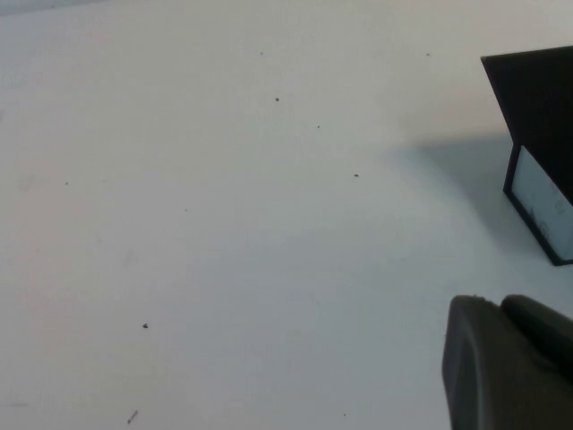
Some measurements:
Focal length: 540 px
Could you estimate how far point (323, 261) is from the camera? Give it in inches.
I'd say 13.8 inches.
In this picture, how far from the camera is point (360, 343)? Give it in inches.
Estimated at 11.8 inches.
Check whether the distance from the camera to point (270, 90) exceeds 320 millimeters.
yes
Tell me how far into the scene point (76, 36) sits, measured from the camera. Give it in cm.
Roughly 72.1 centimeters from the viewpoint.
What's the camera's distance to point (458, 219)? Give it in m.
Close to 0.362 meters.
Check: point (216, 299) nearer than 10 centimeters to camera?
no
